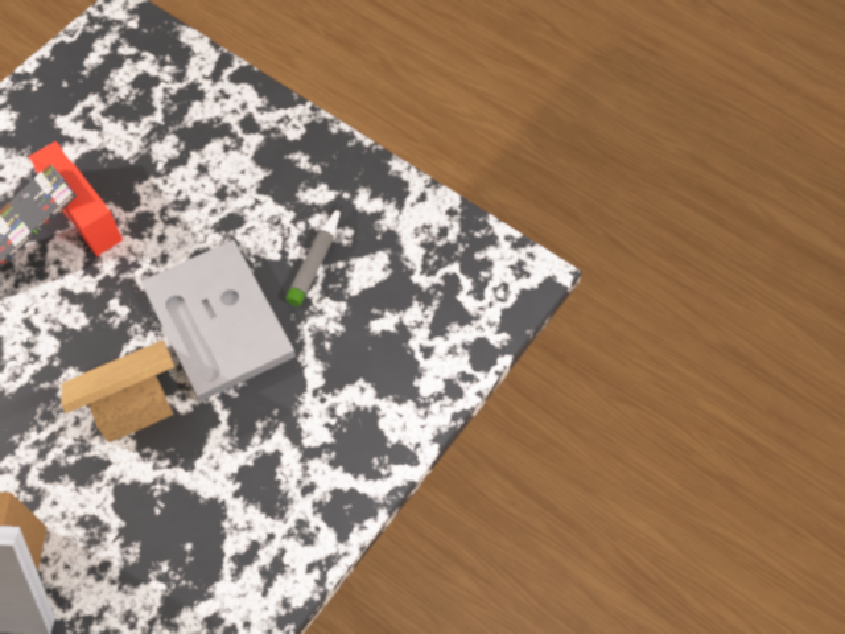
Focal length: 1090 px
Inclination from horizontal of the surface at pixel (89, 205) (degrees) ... 0°
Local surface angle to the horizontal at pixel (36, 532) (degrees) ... 90°
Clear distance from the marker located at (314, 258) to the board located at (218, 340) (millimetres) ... 19 millimeters
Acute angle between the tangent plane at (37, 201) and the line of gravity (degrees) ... 69°
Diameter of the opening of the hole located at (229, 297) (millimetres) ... 20 millimeters
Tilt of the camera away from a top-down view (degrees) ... 27°
